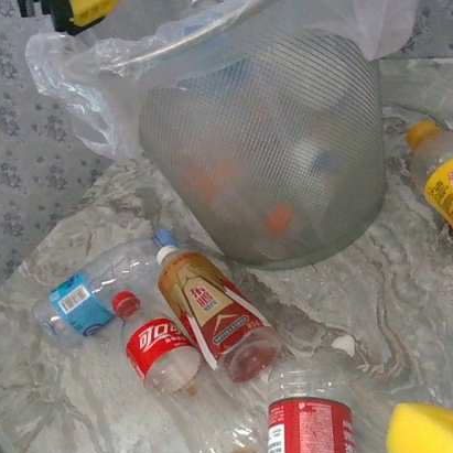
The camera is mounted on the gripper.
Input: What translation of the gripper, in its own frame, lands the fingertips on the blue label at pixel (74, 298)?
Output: left by 11.4 centimeters, down by 17.8 centimeters, forward by 37.0 centimeters
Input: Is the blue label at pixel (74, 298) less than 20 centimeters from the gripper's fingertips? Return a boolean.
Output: false
